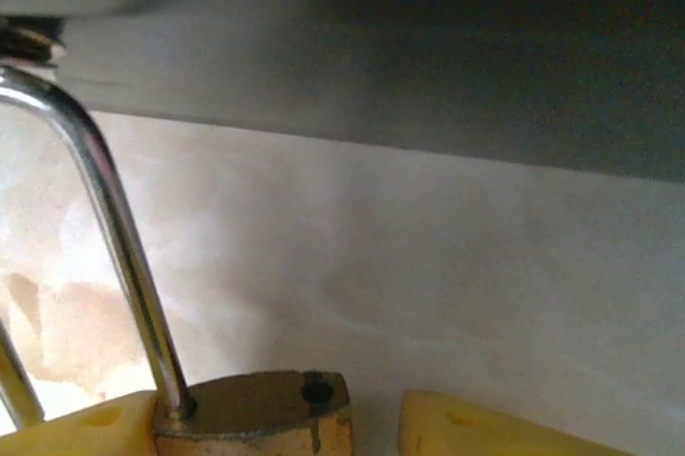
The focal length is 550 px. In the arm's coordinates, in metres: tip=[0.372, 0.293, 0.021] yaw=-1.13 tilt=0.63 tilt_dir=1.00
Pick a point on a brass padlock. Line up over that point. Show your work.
Brass padlock: pixel (254, 448)
Spot straight below the gripper: (284, 418)
Offset right in the picture ≈ 0.001 m
Offset up in the picture ≈ 0.000 m
Picture right, in the arm's axes = (cos(yaw), sin(yaw)) = (cos(-1.13), sin(-1.13)) = (0.427, -0.904)
Picture up, in the arm's axes = (-sin(yaw), cos(yaw)) = (0.904, 0.427)
Move = offset right × picture right + offset up × picture up = 0.001 × (0.427, -0.904) + 0.000 × (0.904, 0.427) = (0.000, -0.001) m
Goal = tip + move = (0.372, 0.293) + (0.000, -0.001) = (0.372, 0.292) m
Distance to move = √(0.000² + (-0.001)²) = 0.001 m
Lined up before moving (within 0.02 m)? 0.001 < 0.02, so yes
